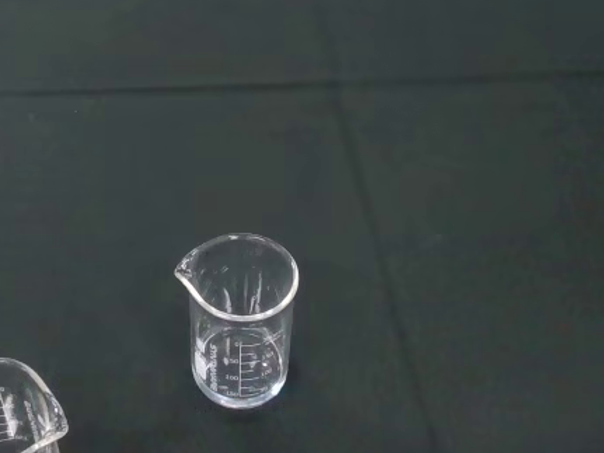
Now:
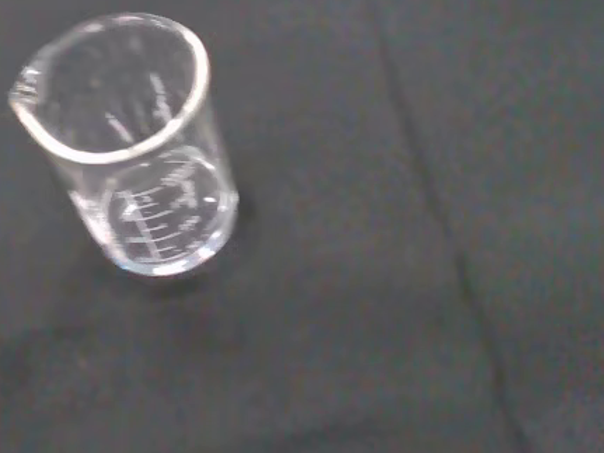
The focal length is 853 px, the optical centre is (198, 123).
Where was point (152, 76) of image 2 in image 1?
[259, 274]
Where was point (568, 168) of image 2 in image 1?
[502, 383]
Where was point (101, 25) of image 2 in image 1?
[237, 237]
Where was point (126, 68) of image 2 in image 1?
[244, 265]
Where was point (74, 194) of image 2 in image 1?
[197, 337]
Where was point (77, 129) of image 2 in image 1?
[207, 294]
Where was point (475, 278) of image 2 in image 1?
[439, 442]
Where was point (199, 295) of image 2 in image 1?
[260, 423]
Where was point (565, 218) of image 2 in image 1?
[497, 414]
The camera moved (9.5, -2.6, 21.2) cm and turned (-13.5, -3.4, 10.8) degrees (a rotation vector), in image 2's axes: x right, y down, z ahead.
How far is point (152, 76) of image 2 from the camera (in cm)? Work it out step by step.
In image 1: (259, 274)
Lens distortion: small
Without the rotation = (259, 274) rotated by (13.5, 3.4, -10.8) degrees = (317, 54)
Disparity in x = 317 - 152 = 165 px
Pixels from centre = 317 - 198 = 119 px
Depth = (focal length * move right - pixels from centre * move ahead) / disparity = (853 * 9.5 - 119 * 21.2) / 165 = (8103.5 - 2522.8) / 165 = 5580.7 / 165 = 33.8 cm
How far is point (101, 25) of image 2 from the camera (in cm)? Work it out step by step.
In image 1: (237, 237)
Lens distortion: small
Without the rotation = (237, 237) rotated by (13.5, 3.4, -10.8) degrees = (289, 22)
Disparity in x = 289 - 101 = 188 px
Pixels from centre = 289 - 198 = 91 px
Depth = (focal length * move right - pixels from centre * move ahead) / disparity = (853 * 9.5 - 91 * 21.2) / 188 = (8103.5 - 1929.2) / 188 = 6174.3 / 188 = 32.8 cm
